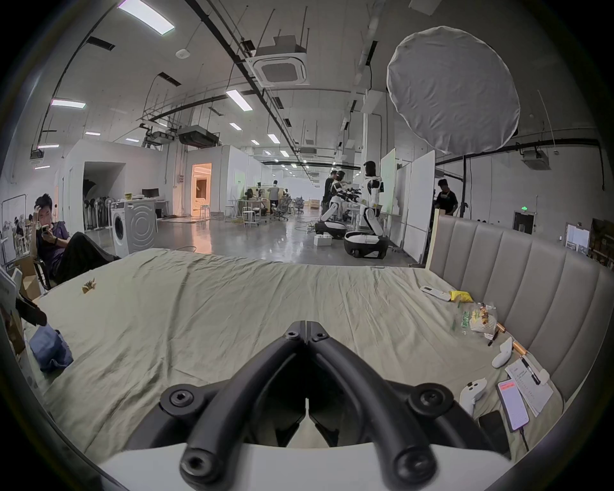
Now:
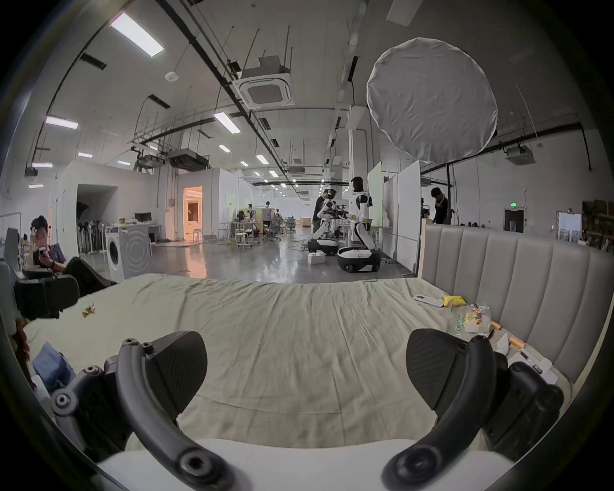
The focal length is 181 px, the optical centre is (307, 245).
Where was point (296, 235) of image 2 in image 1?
[304, 216]
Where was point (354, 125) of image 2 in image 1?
[369, 109]
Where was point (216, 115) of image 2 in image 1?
[228, 92]
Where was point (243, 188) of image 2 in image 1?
[253, 166]
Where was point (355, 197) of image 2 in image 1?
[366, 181]
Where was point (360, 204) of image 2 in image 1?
[371, 189]
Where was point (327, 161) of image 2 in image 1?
[340, 144]
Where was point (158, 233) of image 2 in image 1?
[165, 209]
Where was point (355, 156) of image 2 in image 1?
[368, 141]
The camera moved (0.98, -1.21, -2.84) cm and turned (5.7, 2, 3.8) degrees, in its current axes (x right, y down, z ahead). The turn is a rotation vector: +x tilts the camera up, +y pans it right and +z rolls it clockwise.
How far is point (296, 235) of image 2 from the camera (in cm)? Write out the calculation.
Same point in image 1: (304, 216)
Lens distortion: small
Without the rotation = (304, 216) rotated by (-5.7, -2, -3.8) degrees = (296, 235)
Shift in x = 296 - 296 = 0 px, too small to triangulate
Estimated depth ~ 701.0 cm
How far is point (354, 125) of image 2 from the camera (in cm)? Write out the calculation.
Same point in image 1: (369, 109)
Lens distortion: too large to triangulate
Estimated depth ~ 436.1 cm
